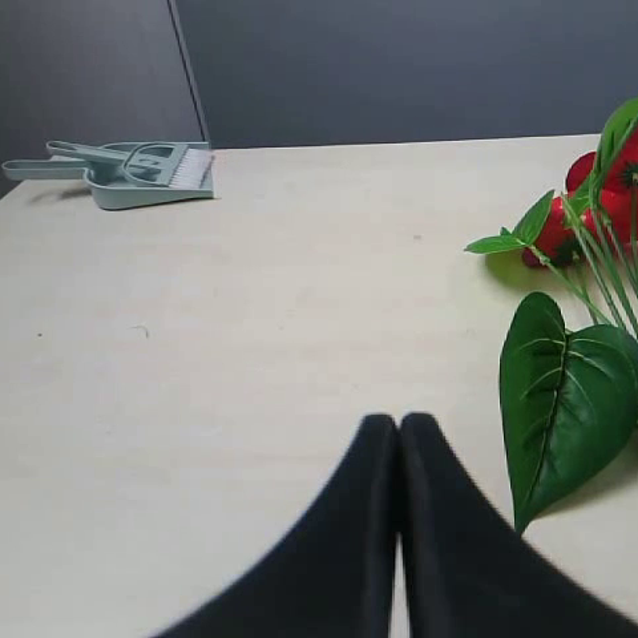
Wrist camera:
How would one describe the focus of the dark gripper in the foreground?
Blurry and out of focus
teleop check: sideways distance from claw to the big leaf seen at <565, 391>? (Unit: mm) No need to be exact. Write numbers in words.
right by eighty-two millimetres
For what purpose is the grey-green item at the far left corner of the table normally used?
Sweeping up dust and debris
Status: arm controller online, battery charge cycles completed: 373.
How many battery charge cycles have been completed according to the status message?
The status message reports 373 completed battery charge cycles.
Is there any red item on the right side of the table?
Yes, there are red items on the right side of the table.
